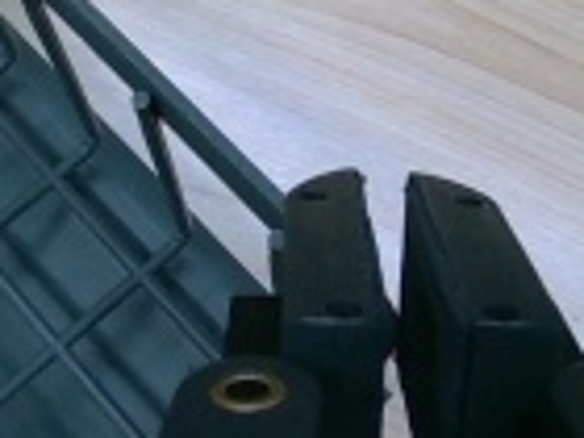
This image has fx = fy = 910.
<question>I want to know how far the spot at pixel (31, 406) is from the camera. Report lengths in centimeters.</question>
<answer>18.4 cm.</answer>
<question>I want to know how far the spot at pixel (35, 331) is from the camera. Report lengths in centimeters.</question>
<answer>18.4 cm.</answer>
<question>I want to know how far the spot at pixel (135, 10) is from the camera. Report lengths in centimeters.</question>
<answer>24.0 cm.</answer>
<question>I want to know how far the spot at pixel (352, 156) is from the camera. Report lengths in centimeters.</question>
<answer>22.5 cm.</answer>
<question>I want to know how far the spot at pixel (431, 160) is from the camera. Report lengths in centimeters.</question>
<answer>22.4 cm.</answer>
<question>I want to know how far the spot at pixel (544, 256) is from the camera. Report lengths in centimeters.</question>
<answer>21.4 cm.</answer>
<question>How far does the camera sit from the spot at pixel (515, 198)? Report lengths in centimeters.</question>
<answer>22.0 cm.</answer>
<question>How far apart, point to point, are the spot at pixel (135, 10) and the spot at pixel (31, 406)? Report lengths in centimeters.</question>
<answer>11.0 cm.</answer>
